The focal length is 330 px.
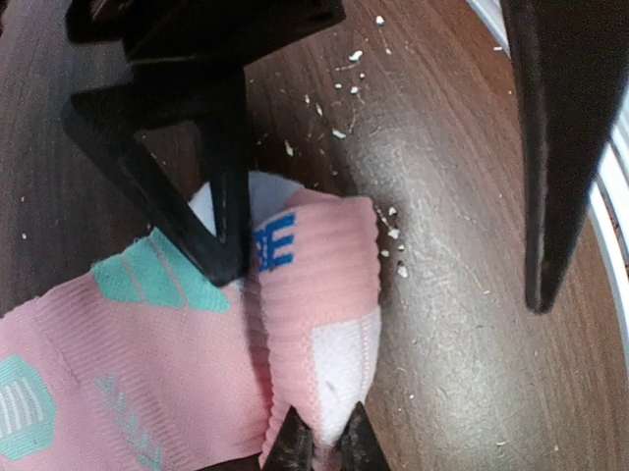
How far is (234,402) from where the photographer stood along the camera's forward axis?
0.330 ft

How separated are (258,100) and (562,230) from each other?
0.129 meters

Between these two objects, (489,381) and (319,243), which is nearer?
(319,243)

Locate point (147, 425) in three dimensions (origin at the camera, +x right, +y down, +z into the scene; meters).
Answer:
(-0.066, 0.067, 0.099)

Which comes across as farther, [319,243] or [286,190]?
[286,190]

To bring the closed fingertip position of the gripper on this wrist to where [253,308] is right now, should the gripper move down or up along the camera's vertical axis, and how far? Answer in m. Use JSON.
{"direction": "up", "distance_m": 0.031}

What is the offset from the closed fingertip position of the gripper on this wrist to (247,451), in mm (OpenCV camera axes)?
(-28, 20, 6)

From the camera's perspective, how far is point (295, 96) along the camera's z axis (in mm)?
134

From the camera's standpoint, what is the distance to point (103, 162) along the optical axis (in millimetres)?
80

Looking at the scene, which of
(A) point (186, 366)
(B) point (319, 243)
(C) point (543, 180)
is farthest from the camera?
(A) point (186, 366)

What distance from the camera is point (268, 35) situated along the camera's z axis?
0.088 m

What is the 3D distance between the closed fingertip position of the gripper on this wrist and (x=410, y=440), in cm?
4.0

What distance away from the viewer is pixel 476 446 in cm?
10.6

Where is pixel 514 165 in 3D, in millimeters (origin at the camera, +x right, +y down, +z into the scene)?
(87, -36, 130)

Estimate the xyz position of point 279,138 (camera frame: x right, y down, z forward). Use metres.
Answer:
(-0.018, -0.044, 0.130)

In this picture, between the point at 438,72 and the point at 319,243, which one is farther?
the point at 438,72

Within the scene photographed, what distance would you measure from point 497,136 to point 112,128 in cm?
15.2

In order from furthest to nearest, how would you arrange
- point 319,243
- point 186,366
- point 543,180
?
point 186,366 → point 319,243 → point 543,180

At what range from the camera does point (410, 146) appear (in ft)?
0.428

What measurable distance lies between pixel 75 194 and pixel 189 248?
8.2cm

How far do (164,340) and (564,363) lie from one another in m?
0.163

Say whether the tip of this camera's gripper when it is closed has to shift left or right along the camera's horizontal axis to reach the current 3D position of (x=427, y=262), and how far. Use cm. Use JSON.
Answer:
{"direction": "right", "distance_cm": 3.8}

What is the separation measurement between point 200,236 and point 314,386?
5.9cm

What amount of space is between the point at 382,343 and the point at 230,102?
10.5 cm

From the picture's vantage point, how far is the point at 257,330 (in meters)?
0.108

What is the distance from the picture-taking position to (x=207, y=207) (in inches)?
4.41

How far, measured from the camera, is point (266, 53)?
9.9 centimetres
